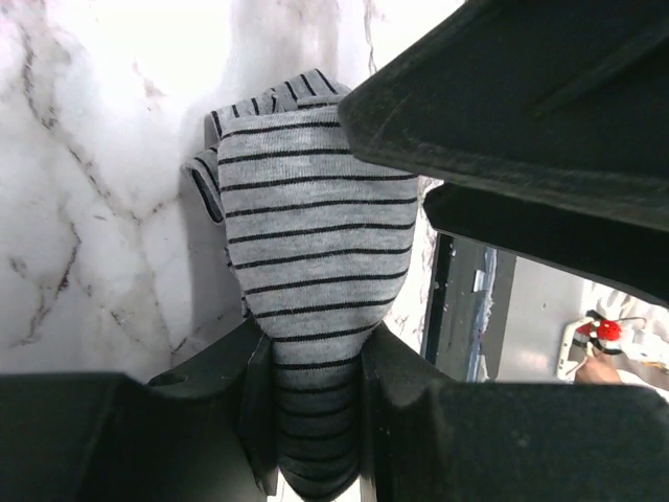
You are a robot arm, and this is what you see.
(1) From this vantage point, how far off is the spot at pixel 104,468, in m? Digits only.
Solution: 0.035
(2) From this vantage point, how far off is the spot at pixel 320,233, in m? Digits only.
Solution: 0.094
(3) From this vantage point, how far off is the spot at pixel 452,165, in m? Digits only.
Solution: 0.068
